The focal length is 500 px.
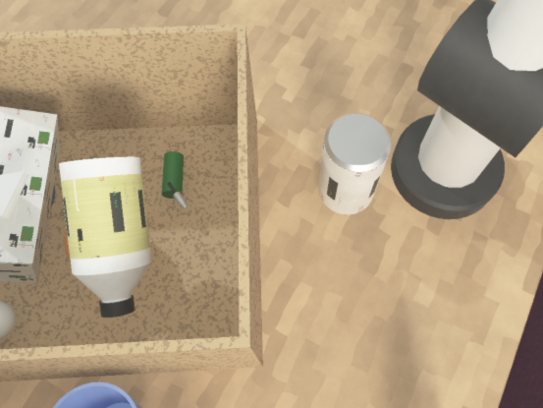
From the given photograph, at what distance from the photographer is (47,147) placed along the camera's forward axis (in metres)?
0.517

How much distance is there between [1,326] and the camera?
516 mm

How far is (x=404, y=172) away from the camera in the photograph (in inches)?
22.10

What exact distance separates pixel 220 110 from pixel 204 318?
0.242m

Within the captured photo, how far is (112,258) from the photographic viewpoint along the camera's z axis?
433 millimetres

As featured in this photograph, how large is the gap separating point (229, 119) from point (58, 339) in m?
0.311

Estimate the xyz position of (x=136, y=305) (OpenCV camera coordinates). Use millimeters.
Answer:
(-144, 109, 549)

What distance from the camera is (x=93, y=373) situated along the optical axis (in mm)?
491

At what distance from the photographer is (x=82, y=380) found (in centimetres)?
52.5

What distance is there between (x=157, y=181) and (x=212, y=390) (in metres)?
0.247

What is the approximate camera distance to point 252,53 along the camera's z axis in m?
0.677

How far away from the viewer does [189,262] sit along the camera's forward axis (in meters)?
0.565

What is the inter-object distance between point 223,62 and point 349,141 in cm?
15.7

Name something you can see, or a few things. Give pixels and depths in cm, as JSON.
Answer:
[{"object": "cylinder", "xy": [172, 173], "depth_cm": 58.3}, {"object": "can", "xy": [352, 162], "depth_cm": 47.2}, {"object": "bottle", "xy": [107, 228], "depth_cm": 43.2}]

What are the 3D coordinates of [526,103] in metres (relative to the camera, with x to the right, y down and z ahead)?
(0.200, -0.079, 0.379)
